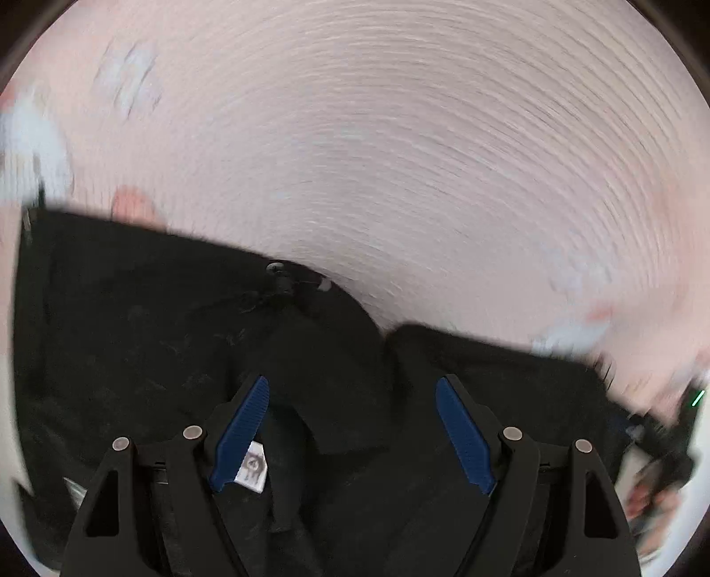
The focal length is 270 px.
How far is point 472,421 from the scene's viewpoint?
81 millimetres

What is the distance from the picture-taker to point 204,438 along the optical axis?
0.226ft

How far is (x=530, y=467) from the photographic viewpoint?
0.173ft

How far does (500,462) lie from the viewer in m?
0.062

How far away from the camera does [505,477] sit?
0.171ft

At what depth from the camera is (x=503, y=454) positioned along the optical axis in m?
0.065

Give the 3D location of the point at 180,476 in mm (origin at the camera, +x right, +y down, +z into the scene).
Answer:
(-45, 46, 49)

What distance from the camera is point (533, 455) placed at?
0.057m

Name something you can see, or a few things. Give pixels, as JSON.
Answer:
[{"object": "black garment", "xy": [133, 355]}]

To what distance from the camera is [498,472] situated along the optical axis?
5.8 centimetres

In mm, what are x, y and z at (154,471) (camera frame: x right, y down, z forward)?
(-59, 51, 53)
